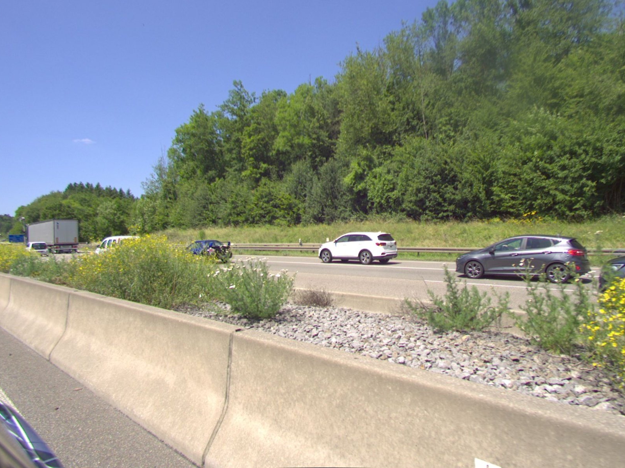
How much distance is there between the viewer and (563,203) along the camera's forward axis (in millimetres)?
23492

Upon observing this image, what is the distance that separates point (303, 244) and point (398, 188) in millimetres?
9215

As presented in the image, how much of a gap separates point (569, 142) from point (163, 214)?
5428 cm

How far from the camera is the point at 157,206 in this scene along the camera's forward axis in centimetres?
6099

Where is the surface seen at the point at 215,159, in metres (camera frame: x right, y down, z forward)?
(-14.40, -10.70, 58.34)

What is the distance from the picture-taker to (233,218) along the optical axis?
4668 cm

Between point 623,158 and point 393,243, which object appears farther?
point 623,158

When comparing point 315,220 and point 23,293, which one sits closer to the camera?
point 23,293

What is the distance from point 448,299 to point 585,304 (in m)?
2.69

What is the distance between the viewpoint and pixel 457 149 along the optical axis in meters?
29.3

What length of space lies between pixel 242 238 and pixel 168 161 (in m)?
37.8

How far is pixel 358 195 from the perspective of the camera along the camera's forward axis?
35502 mm

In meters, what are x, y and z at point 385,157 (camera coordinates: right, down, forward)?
(7.01, -7.12, 37.12)

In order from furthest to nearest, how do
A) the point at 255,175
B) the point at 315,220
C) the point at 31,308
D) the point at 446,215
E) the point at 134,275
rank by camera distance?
1. the point at 255,175
2. the point at 315,220
3. the point at 446,215
4. the point at 31,308
5. the point at 134,275

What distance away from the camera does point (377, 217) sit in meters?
34.2

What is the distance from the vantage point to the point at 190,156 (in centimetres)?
6761

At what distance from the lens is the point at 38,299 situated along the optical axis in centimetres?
591

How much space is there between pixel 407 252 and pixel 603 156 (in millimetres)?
13602

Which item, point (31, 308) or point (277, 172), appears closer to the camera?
point (31, 308)

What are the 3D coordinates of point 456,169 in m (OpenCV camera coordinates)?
(10.51, -4.58, 28.05)

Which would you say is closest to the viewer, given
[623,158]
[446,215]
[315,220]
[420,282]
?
[420,282]

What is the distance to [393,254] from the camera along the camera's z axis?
19.1 m

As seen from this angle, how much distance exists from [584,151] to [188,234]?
4323cm
